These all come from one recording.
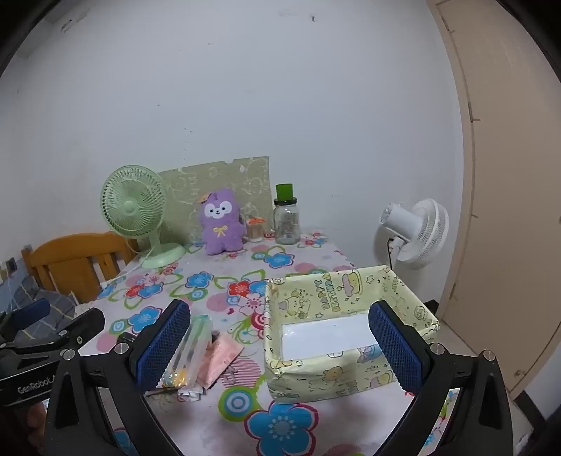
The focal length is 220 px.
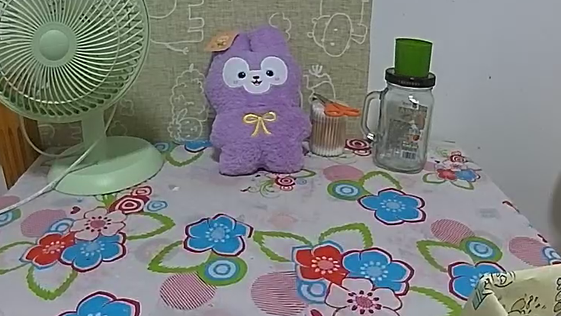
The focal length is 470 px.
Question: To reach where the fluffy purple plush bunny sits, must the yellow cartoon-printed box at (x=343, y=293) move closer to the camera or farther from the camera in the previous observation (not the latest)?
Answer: Farther

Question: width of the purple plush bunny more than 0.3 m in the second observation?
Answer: No

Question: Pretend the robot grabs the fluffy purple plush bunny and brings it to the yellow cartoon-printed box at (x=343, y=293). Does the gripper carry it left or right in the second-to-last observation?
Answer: Right

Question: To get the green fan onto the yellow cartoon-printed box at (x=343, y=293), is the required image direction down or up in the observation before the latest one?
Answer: Down

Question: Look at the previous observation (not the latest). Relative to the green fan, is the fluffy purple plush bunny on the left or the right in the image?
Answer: Right

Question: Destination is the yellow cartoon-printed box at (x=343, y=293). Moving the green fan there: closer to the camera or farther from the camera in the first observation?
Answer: Closer

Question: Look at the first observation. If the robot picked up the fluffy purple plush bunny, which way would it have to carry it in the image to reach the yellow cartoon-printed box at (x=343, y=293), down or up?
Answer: Down

